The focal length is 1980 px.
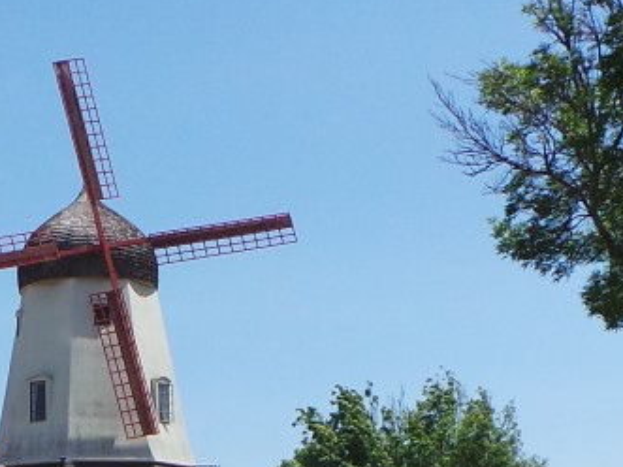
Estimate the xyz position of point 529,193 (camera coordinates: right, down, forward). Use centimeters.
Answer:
(261, -48, 2363)

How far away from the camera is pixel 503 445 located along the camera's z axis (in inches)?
2419

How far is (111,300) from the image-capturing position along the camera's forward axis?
59.7 metres

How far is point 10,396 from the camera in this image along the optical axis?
201ft

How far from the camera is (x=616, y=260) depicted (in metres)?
23.4

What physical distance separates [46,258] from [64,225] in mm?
1275

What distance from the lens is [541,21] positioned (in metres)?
22.3

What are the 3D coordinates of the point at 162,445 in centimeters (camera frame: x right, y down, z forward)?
(-454, 646, 6026)

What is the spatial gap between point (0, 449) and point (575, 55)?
137ft

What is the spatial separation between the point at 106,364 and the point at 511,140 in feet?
125

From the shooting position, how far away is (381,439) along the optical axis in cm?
6073

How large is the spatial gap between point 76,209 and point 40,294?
9.85 ft

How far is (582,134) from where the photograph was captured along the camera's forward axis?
2211 cm

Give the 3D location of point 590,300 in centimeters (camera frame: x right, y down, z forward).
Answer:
(352, 85, 2501)

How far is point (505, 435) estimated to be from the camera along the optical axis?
61982 mm

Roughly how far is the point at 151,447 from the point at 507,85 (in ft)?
126

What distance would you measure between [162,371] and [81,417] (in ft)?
10.9

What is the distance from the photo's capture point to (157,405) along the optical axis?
6084cm
